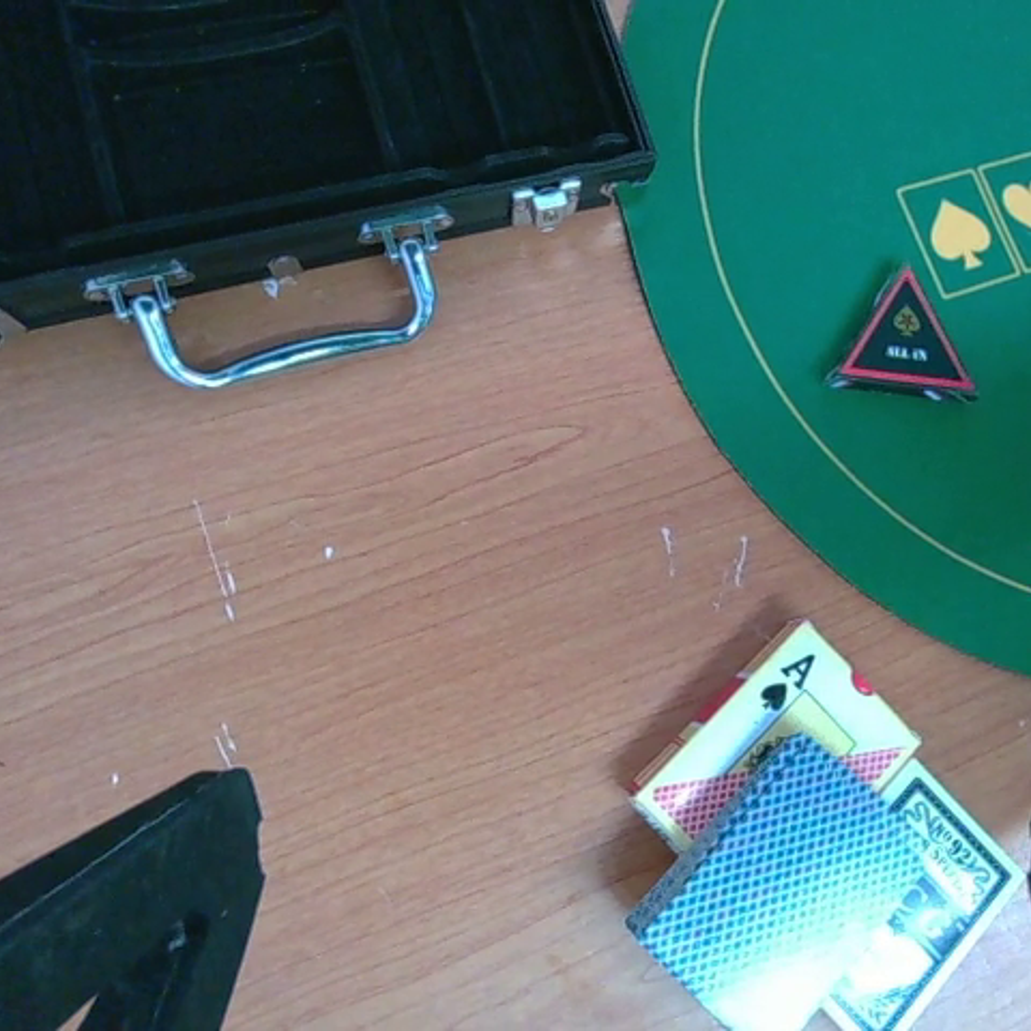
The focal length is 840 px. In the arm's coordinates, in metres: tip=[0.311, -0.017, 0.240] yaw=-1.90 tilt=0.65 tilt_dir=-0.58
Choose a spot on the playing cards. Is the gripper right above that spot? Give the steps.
Playing cards: at (787, 883)
Where the gripper would land: (536, 724)
Offset right in the image: about 0.083 m
Offset up in the image: about -0.052 m
Image right, in the arm's axes = (cos(yaw), sin(yaw)) = (cos(-1.90), sin(-1.90)) = (-0.323, -0.946)
Image up, in the arm's axes = (-sin(yaw), cos(yaw)) = (0.946, -0.323)
Move = offset right * image right + offset up * image up = 0.083 * (-0.323, -0.946) + (-0.052) * (0.946, -0.323) = (-0.076, -0.062) m
Goal = tip + move = (0.311, -0.017) + (-0.076, -0.062) = (0.235, -0.079) m
Length of the move = sqrt((-0.076)^2 + (-0.062)^2) = 0.098 m
Lined up (within 0.02 m)? 0.098 >= 0.02, so no
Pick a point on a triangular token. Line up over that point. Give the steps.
Triangular token: at (903, 344)
Where the gripper would land: (536, 724)
Offset right in the image: about 0.149 m
Offset up in the image: about 0.157 m
Image right, in the arm's axes = (cos(yaw), sin(yaw)) = (cos(-1.90), sin(-1.90)) = (-0.323, -0.946)
Image up, in the arm's axes = (-sin(yaw), cos(yaw)) = (0.946, -0.323)
Move = offset right * image right + offset up * image up = 0.149 * (-0.323, -0.946) + 0.157 * (0.946, -0.323) = (0.100, -0.192) m
Goal = tip + move = (0.311, -0.017) + (0.100, -0.192) = (0.411, -0.209) m
Length of the move = sqrt(0.100^2 + (-0.192)^2) = 0.216 m
Lined up before moving (within 0.02 m)? 0.216 >= 0.02, so no
